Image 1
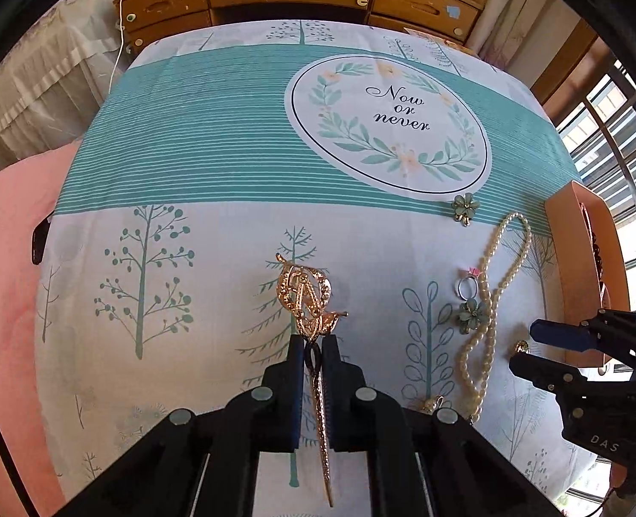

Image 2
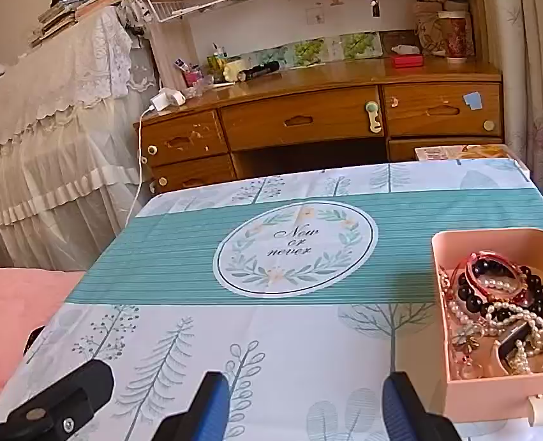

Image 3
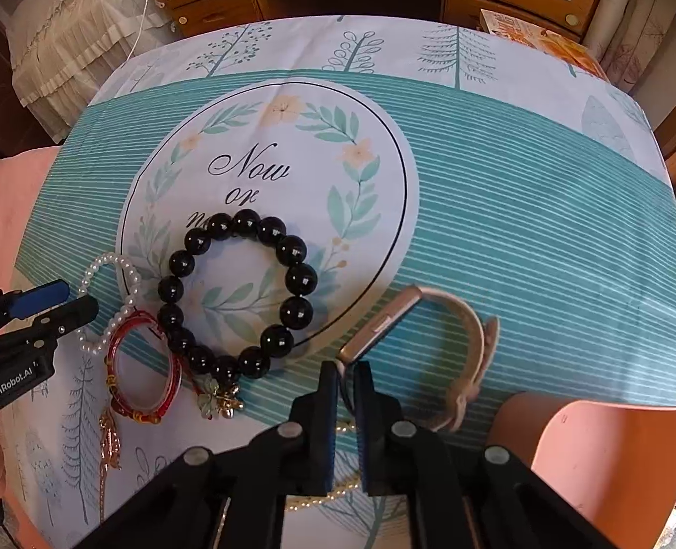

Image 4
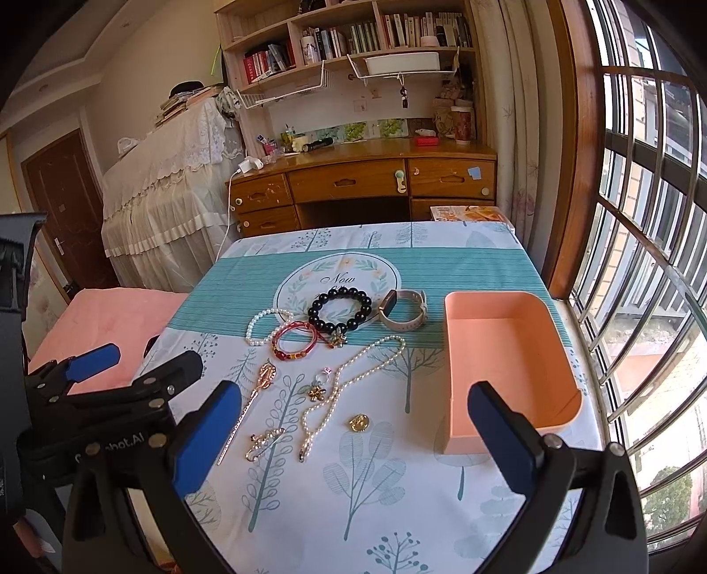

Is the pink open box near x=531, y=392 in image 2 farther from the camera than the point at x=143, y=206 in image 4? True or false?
False.
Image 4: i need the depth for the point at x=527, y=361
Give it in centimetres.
Around 26.0 centimeters.
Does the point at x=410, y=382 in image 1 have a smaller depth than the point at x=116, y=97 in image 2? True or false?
True.
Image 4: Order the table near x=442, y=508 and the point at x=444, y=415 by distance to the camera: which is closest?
The table near x=442, y=508.
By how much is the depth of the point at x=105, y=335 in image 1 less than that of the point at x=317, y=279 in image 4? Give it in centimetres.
32.3 centimeters.
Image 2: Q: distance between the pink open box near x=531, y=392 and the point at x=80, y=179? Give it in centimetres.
Around 151.0 centimeters.
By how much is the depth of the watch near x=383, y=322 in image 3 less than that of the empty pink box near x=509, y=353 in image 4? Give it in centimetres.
15.1 centimeters.
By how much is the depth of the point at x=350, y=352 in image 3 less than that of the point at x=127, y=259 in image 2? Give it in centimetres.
44.0 centimeters.
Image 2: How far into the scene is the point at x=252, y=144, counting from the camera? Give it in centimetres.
Around 121.8 centimeters.
